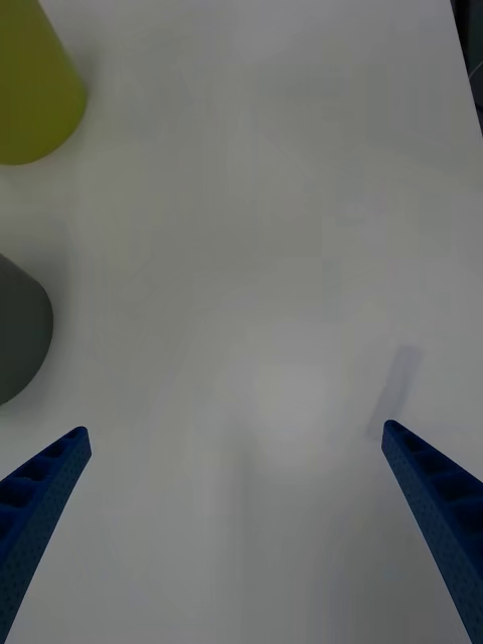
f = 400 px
Is the gray bin near column 21, row 327 out past 74 cm from the camera? Write 1 for yes and 0 for no.

0

Distance of the green bin near column 35, row 87 from the lens in cm? Number only.

42.2

Measure the straight-line distance from the green bin near column 35, row 87 to the gray bin near column 21, row 327. [cm] Number only.

26.7

For this image, determine the depth of point column 448, row 77. [cm] Number only.

41.2

How much distance separates the camera from point column 158, row 108 in cm? Number only.

47.8

